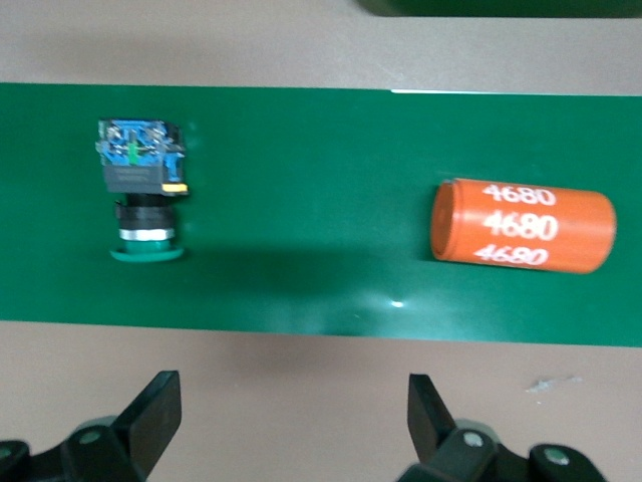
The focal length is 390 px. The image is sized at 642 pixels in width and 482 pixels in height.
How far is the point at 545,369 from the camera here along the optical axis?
31.6cm

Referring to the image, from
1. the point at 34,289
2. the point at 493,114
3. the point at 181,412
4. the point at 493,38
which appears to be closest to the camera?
the point at 181,412

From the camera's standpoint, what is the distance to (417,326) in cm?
24.0

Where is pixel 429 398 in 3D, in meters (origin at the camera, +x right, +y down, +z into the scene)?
(0.035, 0.051, 0.128)

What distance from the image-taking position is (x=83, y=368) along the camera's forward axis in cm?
33.5

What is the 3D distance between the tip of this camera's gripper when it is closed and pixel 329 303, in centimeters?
8.1

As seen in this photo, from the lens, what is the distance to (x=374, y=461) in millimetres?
337

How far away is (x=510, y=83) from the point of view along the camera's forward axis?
282mm

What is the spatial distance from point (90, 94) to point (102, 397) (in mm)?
256

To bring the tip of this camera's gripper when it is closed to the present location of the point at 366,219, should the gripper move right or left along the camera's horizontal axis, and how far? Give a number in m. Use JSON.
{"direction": "right", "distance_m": 0.036}

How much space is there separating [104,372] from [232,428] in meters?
0.121

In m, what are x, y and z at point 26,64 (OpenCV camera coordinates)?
(-0.228, -0.137, 0.295)

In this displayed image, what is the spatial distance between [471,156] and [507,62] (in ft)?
0.360

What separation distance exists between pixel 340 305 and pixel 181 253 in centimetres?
10.2

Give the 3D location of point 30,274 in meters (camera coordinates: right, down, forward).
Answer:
(-0.188, 0.020, 0.247)

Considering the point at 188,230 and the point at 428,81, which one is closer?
the point at 188,230

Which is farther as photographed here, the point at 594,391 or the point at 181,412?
the point at 594,391

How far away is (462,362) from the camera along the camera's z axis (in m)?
0.319

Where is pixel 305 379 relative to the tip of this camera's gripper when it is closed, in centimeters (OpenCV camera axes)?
(-0.5, 5.5, 16.4)

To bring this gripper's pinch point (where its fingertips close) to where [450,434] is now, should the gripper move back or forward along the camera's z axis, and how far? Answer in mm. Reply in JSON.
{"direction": "back", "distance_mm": 55}

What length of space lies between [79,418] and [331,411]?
0.225 meters

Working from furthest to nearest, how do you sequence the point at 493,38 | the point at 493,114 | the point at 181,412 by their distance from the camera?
the point at 493,38, the point at 493,114, the point at 181,412

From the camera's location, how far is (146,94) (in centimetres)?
22.5

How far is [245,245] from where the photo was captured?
0.779 ft

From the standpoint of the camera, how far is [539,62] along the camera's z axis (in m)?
0.279

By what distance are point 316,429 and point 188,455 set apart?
0.392 feet

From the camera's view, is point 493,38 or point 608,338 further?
point 493,38
